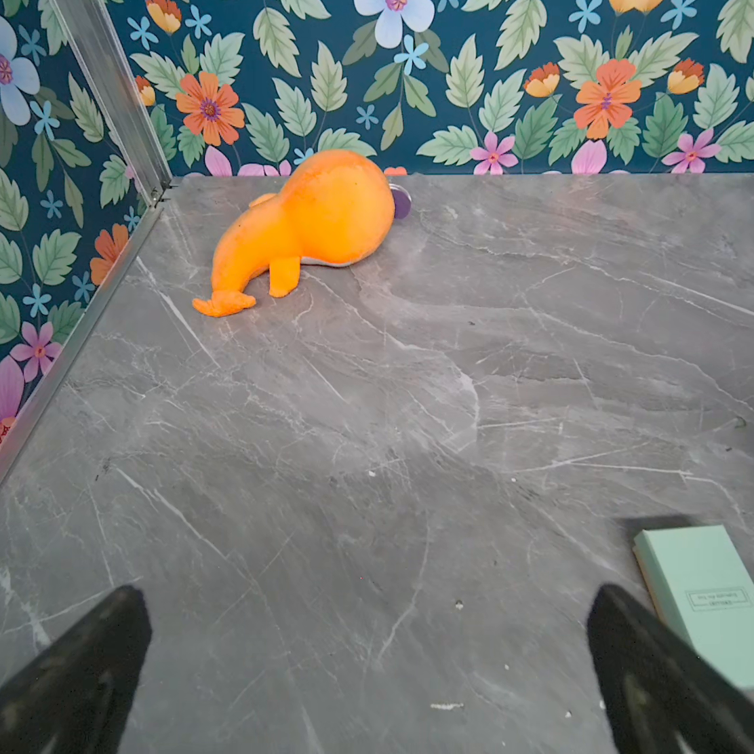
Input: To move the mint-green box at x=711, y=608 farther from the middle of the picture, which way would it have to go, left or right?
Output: Right
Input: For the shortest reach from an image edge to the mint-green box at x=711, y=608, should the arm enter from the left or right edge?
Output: Right
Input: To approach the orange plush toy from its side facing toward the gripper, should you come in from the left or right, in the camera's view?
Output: Right
